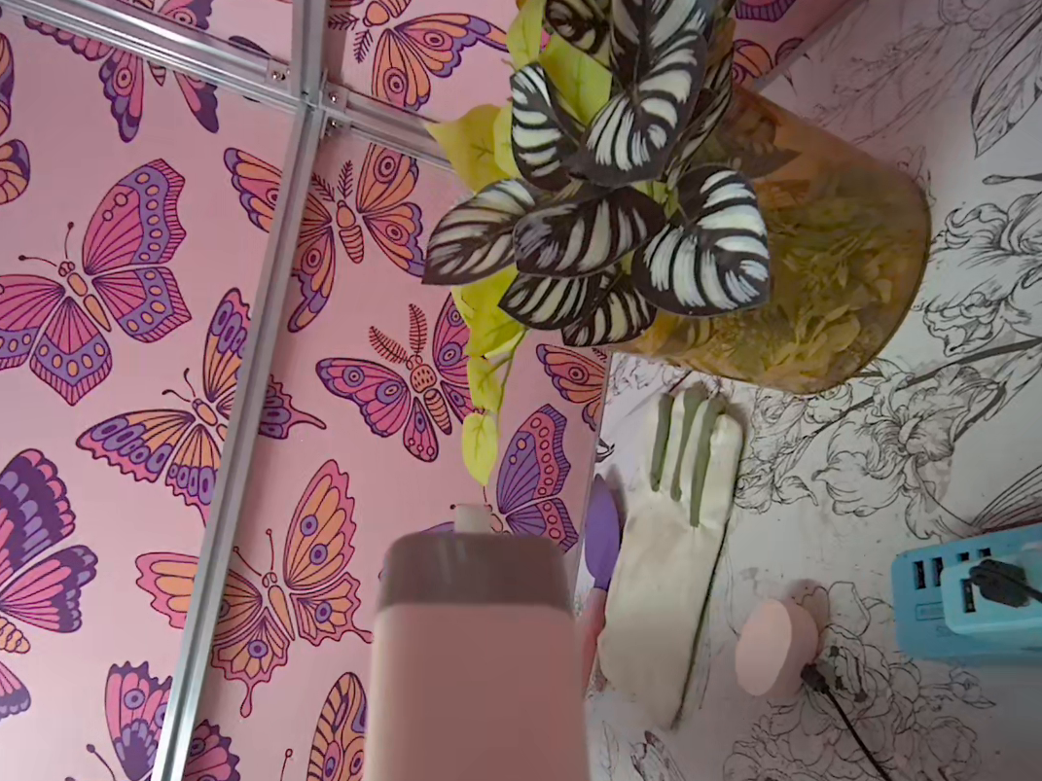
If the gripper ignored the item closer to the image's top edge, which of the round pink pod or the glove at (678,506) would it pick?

the round pink pod

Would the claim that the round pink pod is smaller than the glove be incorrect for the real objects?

no

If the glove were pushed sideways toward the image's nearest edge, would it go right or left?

right

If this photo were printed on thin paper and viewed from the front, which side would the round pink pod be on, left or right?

right

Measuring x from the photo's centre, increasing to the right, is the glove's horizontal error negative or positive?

positive

